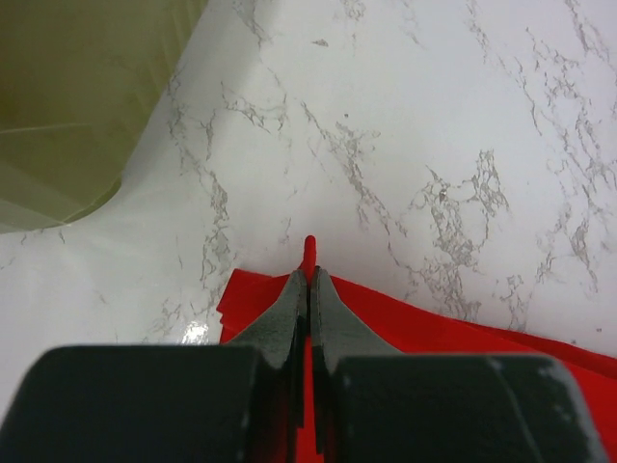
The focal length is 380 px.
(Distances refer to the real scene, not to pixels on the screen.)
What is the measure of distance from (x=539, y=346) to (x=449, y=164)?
5.46 inches

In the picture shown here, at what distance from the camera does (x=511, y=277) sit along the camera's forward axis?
26.3 centimetres

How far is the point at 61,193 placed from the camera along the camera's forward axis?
0.593 ft

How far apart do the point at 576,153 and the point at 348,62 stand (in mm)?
192

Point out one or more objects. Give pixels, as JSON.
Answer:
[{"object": "cloth", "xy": [386, 318]}]

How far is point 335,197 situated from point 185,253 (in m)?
0.104

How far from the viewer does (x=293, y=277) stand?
0.135 meters

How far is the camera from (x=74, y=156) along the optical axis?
170mm

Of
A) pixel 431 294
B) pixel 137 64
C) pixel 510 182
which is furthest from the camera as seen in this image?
pixel 510 182

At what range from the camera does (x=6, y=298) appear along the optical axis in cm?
21.8

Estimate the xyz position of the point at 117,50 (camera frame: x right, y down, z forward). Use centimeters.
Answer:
(-8.7, -8.1, 16.6)

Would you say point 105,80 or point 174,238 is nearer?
point 105,80

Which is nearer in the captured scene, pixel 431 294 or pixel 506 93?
pixel 431 294

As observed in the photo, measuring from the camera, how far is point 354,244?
9.98 inches

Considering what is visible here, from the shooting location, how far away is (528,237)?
0.892 feet

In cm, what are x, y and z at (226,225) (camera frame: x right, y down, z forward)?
(-5.7, -0.5, 24.5)

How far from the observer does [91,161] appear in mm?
184

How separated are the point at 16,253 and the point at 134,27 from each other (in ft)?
0.502
